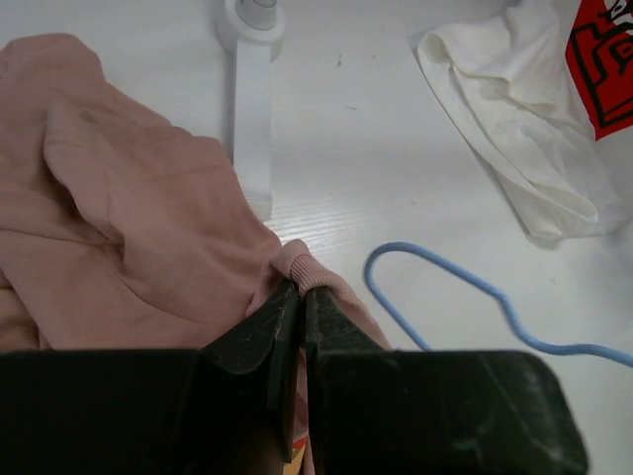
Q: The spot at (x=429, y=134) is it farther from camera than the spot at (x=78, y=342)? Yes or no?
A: Yes.
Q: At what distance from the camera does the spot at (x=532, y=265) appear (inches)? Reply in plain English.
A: Depth: 15.5 inches.
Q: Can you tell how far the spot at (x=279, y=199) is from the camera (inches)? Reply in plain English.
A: I'd estimate 12.3 inches.
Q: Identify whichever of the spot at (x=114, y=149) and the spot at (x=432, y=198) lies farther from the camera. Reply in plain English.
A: I think the spot at (x=432, y=198).
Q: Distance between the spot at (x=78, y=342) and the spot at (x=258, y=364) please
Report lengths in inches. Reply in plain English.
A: Somewhere around 7.3 inches.
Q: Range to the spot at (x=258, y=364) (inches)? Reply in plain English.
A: Roughly 2.6 inches.
